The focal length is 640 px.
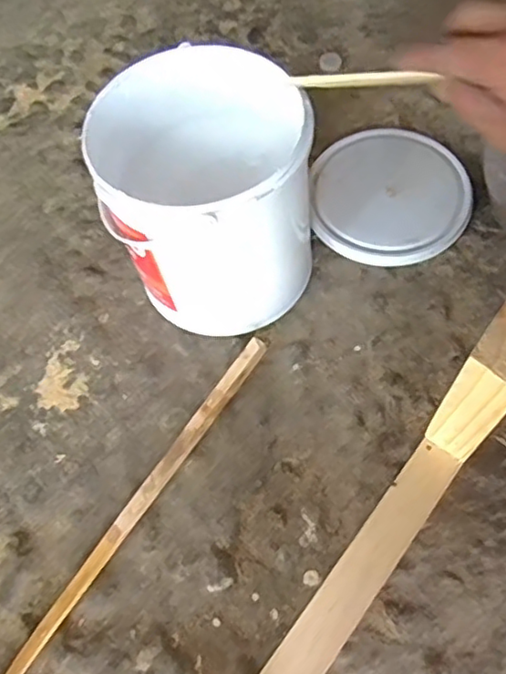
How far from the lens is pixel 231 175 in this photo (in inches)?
23.42

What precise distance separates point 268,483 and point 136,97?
35.5 cm

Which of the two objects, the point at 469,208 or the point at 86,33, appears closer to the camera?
the point at 469,208

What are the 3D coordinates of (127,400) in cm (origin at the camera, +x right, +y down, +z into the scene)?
(-11.7, 6.0, 60.4)

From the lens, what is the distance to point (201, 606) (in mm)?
525

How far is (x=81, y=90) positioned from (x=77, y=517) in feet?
1.689

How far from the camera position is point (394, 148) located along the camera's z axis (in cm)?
69.2

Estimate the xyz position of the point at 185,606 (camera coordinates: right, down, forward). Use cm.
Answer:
(-5.5, 22.1, 52.5)

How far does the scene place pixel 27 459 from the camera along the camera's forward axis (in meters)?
0.590

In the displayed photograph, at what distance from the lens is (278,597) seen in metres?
0.524

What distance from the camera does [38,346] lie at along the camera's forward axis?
642mm

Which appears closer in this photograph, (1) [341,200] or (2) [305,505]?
(2) [305,505]

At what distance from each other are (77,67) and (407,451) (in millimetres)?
622

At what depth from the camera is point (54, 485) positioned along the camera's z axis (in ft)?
1.891

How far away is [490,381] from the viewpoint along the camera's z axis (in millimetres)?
365

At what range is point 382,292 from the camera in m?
0.627

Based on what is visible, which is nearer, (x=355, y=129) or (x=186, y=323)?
(x=186, y=323)

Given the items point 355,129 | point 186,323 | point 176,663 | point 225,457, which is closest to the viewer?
point 176,663

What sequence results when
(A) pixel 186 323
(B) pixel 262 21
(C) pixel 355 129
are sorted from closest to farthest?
(A) pixel 186 323
(C) pixel 355 129
(B) pixel 262 21

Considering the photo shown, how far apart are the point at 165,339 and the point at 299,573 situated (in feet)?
0.826

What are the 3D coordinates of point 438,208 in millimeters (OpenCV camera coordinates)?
(195, -135, 655)

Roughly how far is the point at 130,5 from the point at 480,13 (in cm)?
64.0

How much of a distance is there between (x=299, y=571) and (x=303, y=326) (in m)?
0.226
